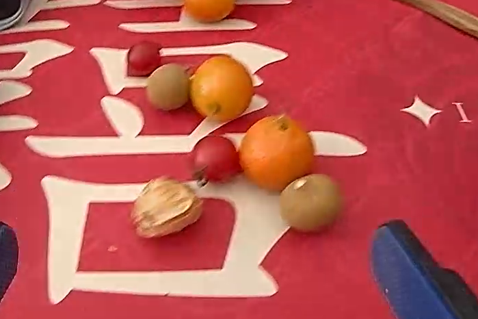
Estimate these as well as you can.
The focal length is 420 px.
**Hey, quick one: is the small red fruit at pixel (216, 161) or the oval orange fruit at pixel (277, 148) the smaller object in real life?**
The small red fruit

**The location of the oval orange fruit at pixel (277, 148): how do I move the small red fruit at pixel (216, 161) there, using the camera's left/right, up/down and forward/back? [cm]**
Right by 2.6 cm / up by 0.6 cm / back by 1.0 cm

